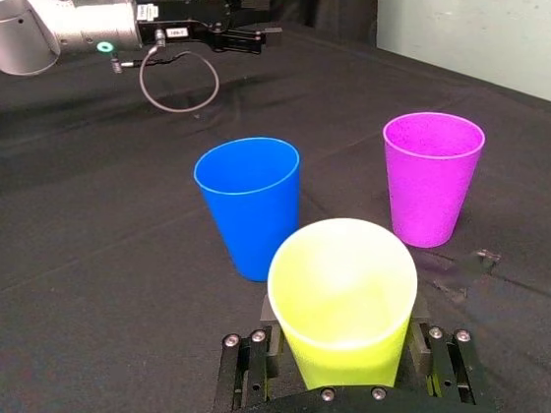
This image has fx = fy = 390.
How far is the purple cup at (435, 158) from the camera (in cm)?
28.1
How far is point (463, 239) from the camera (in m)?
0.284
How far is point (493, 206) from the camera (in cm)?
31.4
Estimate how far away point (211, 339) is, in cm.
22.9
